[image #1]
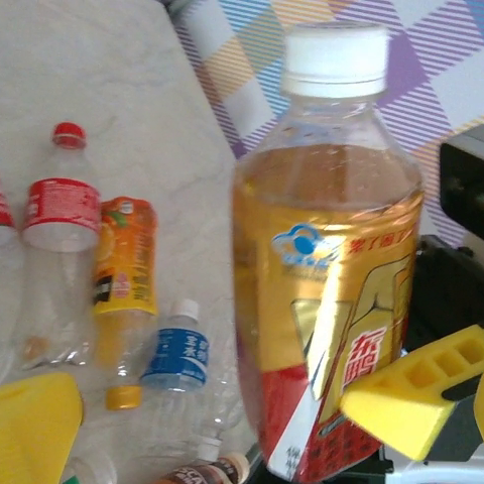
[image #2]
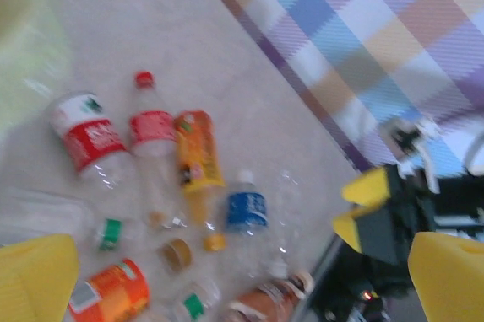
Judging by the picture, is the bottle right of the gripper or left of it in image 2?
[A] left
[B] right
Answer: [A]
